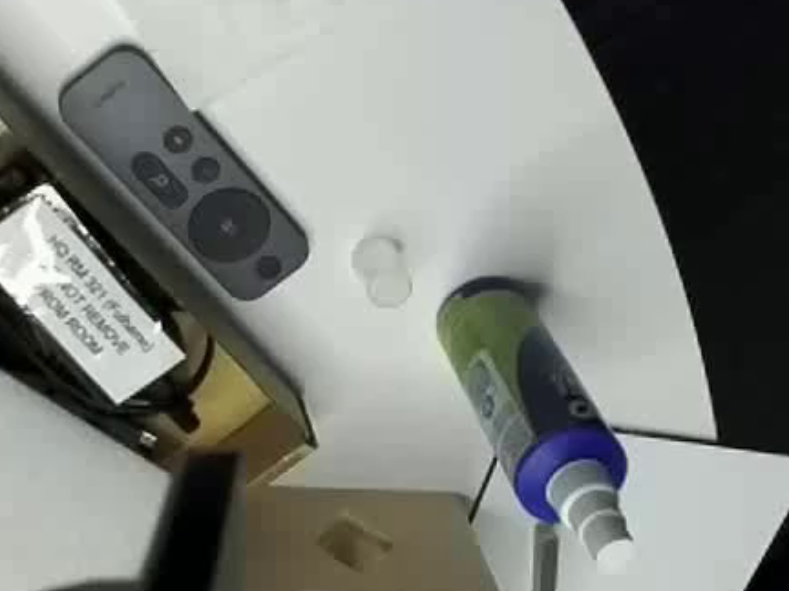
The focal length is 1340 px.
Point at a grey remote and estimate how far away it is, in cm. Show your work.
Location: (152, 137)
Edge pixels: (86, 69), (281, 279)
Apparent size = √((281 − 86)² + (279 − 69)²) = 287 px
Actual size ≈ 13.8 cm
Distance from the camera = focal length × actual size ÷ apparent size = 1340 × 13.8 ÷ 287 = 64.4 cm
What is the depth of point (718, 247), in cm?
167.1
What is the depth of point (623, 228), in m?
0.686
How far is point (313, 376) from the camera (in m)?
0.696
